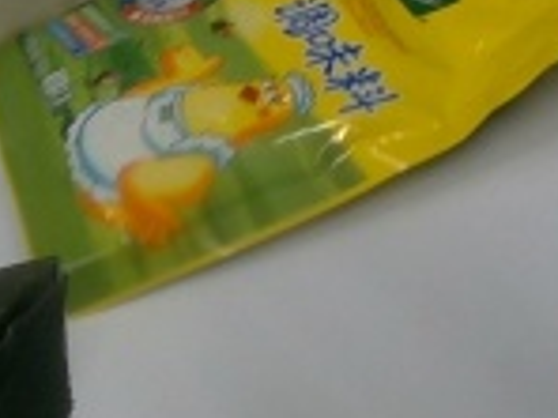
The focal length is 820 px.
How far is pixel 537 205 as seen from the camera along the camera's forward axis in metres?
0.24

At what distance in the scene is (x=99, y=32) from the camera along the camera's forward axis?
294 mm

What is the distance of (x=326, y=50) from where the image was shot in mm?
268

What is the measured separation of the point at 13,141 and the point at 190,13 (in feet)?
0.25

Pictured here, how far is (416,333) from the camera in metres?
0.22

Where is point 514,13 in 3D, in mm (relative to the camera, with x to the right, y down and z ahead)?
(76, -63, 271)

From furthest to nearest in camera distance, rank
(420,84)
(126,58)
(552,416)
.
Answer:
(126,58) → (420,84) → (552,416)

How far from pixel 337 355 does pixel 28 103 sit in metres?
0.14

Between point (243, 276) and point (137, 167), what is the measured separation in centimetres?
4.6

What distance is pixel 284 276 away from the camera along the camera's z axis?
0.23m

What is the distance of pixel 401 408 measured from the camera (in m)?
0.20

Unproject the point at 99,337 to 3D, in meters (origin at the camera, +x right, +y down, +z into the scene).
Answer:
(-0.051, 0.037, 0.232)

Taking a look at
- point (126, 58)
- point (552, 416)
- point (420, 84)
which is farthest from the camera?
point (126, 58)

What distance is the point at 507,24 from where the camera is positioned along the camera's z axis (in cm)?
27.0

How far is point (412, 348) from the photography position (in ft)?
0.70

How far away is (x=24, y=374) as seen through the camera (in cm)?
8.2

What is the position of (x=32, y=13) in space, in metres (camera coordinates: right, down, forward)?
(-0.095, -0.075, 0.319)

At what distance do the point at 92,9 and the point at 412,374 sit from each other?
18.4 centimetres

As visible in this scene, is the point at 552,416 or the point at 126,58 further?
the point at 126,58

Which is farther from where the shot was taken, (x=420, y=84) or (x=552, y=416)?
(x=420, y=84)

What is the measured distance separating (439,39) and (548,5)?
3.5 centimetres

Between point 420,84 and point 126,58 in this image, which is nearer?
point 420,84

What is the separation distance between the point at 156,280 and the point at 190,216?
21mm
